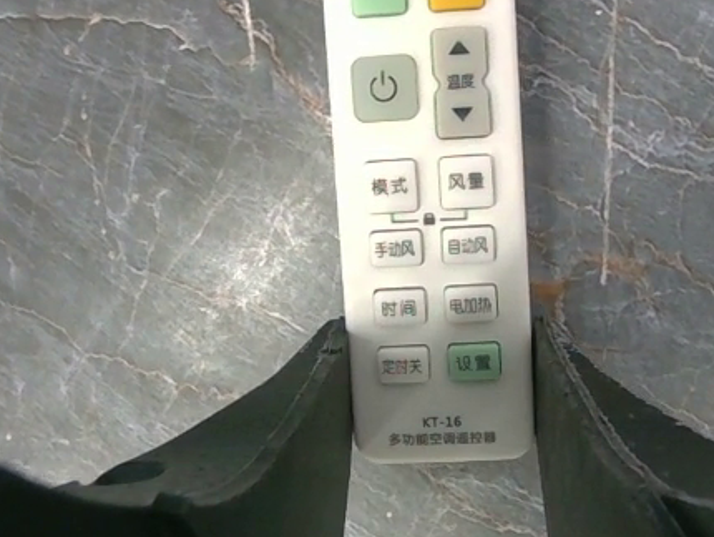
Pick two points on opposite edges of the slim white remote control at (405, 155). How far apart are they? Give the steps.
Real span ≈ 3.4 cm
Endpoints: (336, 159), (522, 150)
Span in the image = √((522 − 336)² + (159 − 150)²) = 186 px
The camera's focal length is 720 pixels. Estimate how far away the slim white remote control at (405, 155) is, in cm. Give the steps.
Distance from the camera = focal length × real span ÷ span in the image = 720 × 3.4 ÷ 186 = 13.2 cm
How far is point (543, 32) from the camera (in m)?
0.148
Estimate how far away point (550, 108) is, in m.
0.149
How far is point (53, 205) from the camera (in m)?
0.167
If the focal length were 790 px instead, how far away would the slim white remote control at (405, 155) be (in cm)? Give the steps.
Distance from the camera = focal length × real span ÷ span in the image = 790 × 3.4 ÷ 186 = 14.4 cm
